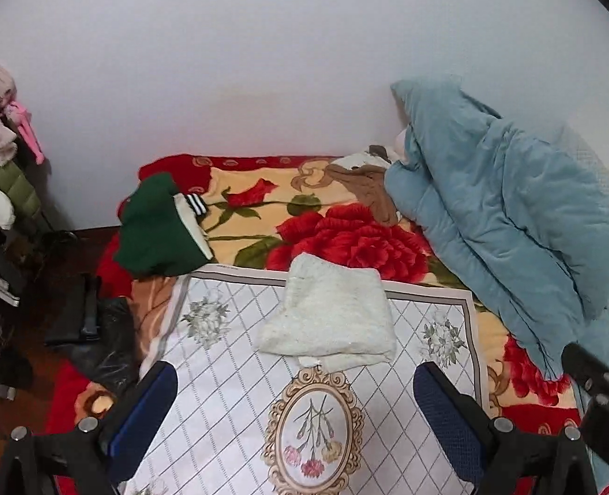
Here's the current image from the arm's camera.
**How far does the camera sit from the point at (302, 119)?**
approximately 103.3 cm

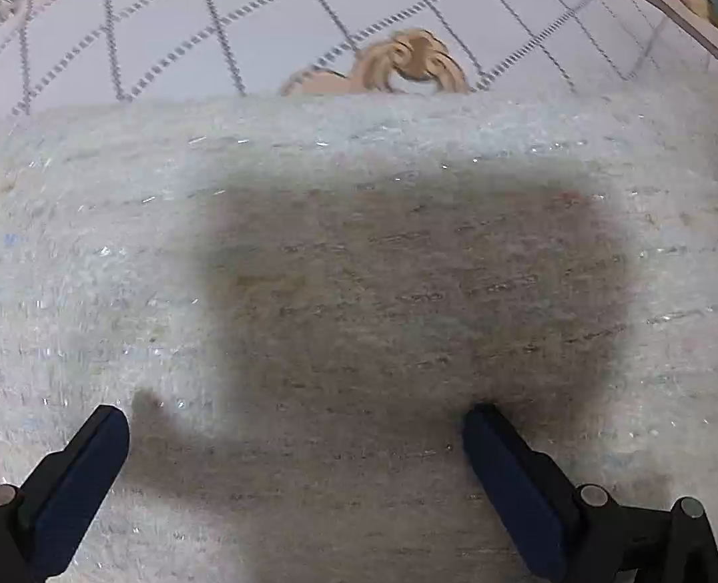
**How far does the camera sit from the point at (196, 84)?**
approximately 13.6 cm

